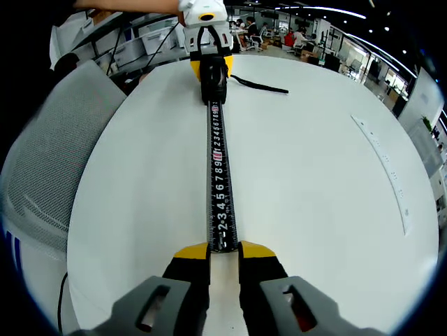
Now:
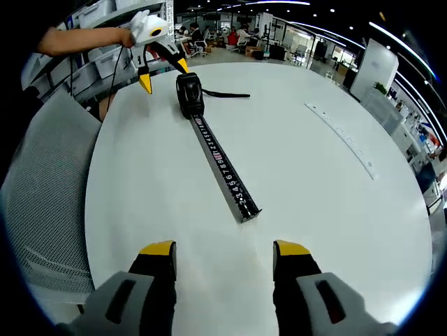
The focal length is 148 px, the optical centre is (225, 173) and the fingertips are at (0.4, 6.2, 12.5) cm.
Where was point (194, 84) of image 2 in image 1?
[216, 66]
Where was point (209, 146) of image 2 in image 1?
[212, 141]
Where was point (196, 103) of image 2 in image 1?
[218, 88]
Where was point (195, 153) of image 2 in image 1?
[200, 143]
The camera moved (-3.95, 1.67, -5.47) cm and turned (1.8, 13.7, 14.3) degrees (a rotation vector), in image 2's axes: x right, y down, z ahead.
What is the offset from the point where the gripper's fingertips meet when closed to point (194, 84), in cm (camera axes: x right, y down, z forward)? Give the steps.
In image 1: (216, 66)
Lens distortion: large, but it mostly cancels out here
Corrected for the turn = (216, 66) rotated by (-1.8, -13.7, -14.3) degrees = (153, 76)
Parallax in x = 153 − 194 = -41 px
Pixels from centre = 153 − 225 = -72 px
Depth = (focal length × move right − pixels from centre × move ahead) / parallax = (148 × (-3.95) − (-72) × (-5.47)) / (-41) = (-584.6 − 393.84) / (-41) = -978.44 / (-41) = 23.9 cm
Right of the camera ≈ -5.9 cm
Down from the camera ≈ -16.8 cm
Offset = (right, down, depth) − fingertips = (-5.9, -16.8, 23.9) − (0.4, 6.2, 12.5) = (-6.3, -23.0, 11.4) cm
Would the fingertips close on that exact spot? no
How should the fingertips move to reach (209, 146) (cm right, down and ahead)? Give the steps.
In image 1: (212, 141)
Lens distortion: small
Corrected for the turn = (212, 141) rotated by (-1.8, -13.7, -14.3) degrees = (168, 153)
Parallax in x = 168 − 209 = -41 px
Pixels from centre = 168 − 225 = -57 px
Depth = (focal length × move right − pixels from centre × move ahead) / parallax = (148 × (-3.95) − (-57) × (-5.47)) / (-41) = (-584.6 − 311.79) / (-41) = -896.39 / (-41) = 21.9 cm
Right of the camera = (x − centre x) × depth / focal length = (209 − 225) × 21.9 / 148 = -2.4 cm
Down from the camera = (y − centre y) × depth / focal length = (146 − 173) × 21.9 / 148 = -4.0 cm
Offset = (right, down, depth) − fingertips = (-2.4, -4.0, 21.9) − (0.4, 6.2, 12.5) = (-2.8, -10.2, 9.4) cm
Would the fingertips close on that exact spot? no
